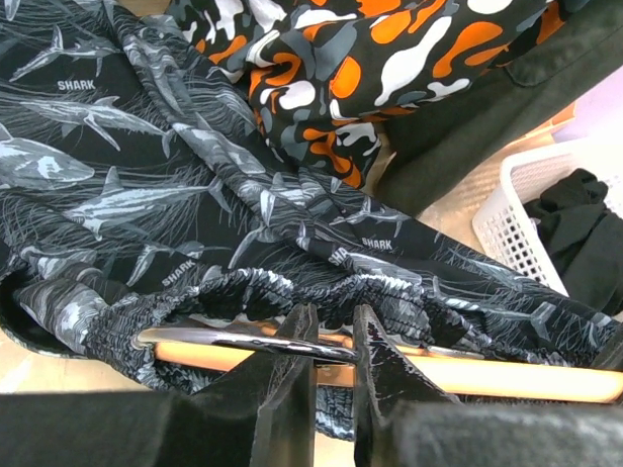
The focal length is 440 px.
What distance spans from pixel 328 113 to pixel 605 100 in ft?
2.071

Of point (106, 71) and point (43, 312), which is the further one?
point (106, 71)

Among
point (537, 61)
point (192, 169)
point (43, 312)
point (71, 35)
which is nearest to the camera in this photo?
point (43, 312)

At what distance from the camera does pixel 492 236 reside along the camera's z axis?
51.6 centimetres

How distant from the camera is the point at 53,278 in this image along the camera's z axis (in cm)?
26.1

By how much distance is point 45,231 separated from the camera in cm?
29.8

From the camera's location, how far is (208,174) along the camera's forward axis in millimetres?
355

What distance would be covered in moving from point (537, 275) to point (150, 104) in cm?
41.3

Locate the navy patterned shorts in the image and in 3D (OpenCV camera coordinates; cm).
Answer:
[128,197], at (-13.1, -2.6, 33.3)

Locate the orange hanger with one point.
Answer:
[512,379]

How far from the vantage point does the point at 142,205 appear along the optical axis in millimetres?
333

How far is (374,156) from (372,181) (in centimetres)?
4.5

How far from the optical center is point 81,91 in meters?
0.368

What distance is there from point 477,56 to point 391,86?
0.158 ft

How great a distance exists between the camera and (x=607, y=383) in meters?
0.141

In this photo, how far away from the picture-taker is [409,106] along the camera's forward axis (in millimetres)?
279

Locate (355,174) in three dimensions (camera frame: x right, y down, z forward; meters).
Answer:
(0.045, -0.058, 0.430)

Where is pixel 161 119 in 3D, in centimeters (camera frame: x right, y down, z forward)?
(-12.0, -9.2, 36.8)

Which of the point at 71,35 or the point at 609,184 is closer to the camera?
the point at 71,35
